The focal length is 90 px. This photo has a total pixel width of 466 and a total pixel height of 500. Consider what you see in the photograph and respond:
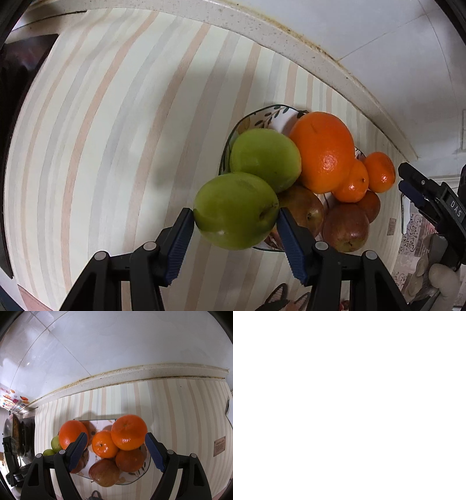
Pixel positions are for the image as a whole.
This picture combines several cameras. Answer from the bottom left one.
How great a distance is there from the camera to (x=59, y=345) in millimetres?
122

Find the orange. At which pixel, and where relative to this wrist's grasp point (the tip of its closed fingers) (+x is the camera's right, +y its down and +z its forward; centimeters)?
(128, 431), offset (2.0, -0.3, 0.4)

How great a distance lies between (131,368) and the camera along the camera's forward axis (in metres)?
0.210

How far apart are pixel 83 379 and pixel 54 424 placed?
218 mm

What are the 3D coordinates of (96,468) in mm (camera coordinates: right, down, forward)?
(-35, 112, 142)

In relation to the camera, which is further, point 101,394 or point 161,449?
point 101,394

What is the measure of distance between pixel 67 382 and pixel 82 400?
0.080 m

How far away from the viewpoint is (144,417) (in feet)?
0.690

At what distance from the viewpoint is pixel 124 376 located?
0.760 ft

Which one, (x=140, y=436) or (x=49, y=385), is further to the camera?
(x=49, y=385)

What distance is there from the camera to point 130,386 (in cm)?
24.5

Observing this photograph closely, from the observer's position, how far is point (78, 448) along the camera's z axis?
8.2 cm

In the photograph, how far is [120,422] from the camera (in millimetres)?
147

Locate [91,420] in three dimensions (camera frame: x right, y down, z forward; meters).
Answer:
(-0.062, 0.027, 0.219)

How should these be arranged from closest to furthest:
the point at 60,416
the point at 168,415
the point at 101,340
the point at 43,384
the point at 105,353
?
1. the point at 101,340
2. the point at 105,353
3. the point at 168,415
4. the point at 43,384
5. the point at 60,416

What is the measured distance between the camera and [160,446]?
78 mm

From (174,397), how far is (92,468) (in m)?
0.256

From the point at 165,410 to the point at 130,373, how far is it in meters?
0.129
